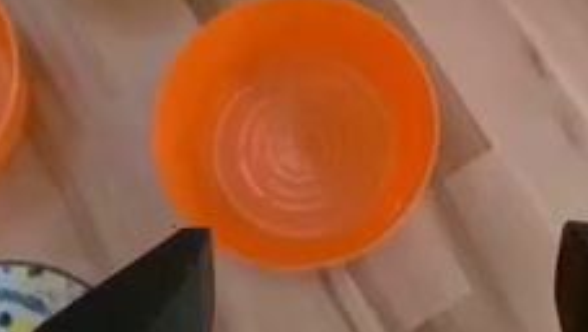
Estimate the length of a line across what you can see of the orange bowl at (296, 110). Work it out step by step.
Actual span ≈ 12.0 cm
Edges: (184, 50), (409, 206)
Span in the image = √((409 − 184)² + (206 − 50)²) = 274 px
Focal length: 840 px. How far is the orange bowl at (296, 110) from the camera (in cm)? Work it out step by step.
Distance = focal length × actual span ÷ span in the image = 840 × 12.0 ÷ 274 = 36.8 cm
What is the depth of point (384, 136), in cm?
39.3
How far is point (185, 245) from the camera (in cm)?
9.9
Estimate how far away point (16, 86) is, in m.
0.37
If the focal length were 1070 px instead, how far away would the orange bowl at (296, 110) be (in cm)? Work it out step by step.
Distance = focal length × actual span ÷ span in the image = 1070 × 12.0 ÷ 274 = 46.9 cm
